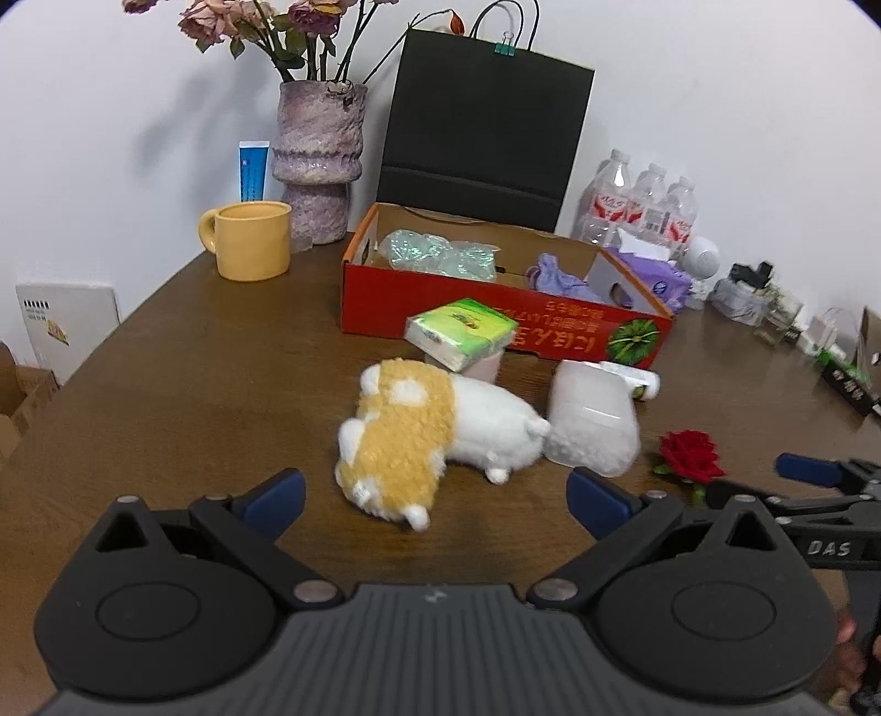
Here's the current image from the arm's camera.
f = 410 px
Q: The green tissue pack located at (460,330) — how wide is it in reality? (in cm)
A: 7cm.
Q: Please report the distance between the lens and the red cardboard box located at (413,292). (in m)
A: 0.35m.
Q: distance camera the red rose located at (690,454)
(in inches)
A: 11in.
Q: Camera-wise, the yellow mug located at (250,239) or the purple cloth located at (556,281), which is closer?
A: The yellow mug.
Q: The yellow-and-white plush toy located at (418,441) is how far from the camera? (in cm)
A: 21cm.
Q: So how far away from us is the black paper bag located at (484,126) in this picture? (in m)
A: 0.47m.
